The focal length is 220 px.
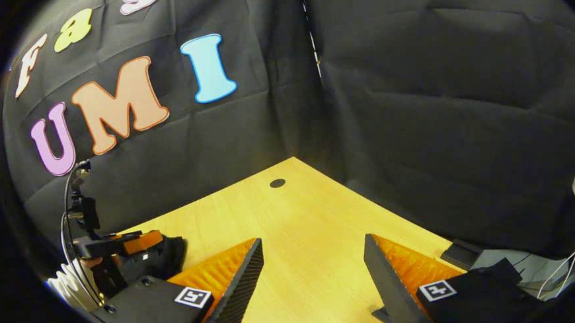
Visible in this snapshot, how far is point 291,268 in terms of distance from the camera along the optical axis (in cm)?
40.3

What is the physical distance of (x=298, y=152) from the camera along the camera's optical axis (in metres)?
1.023

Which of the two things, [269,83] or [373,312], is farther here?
[269,83]

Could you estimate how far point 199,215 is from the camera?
0.682 metres

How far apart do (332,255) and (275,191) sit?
1.153 feet

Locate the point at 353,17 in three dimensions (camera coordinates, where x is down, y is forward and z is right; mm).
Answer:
(-666, 670, 251)

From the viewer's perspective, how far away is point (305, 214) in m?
0.572

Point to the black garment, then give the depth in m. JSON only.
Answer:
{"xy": [175, 251], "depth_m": 0.484}

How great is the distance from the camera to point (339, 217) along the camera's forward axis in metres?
0.524

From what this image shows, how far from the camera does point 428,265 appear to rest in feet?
0.280

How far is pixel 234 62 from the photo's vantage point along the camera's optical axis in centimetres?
78.1

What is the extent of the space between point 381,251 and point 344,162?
1.029 metres

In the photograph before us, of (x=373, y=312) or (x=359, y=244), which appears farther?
(x=359, y=244)

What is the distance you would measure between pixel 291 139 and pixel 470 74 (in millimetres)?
784

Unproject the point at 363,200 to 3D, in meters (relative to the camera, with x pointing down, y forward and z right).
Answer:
(0.120, 0.562, 0.208)

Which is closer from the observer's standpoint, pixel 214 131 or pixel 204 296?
pixel 204 296

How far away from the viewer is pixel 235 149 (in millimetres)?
865

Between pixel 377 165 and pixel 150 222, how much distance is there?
1.003m
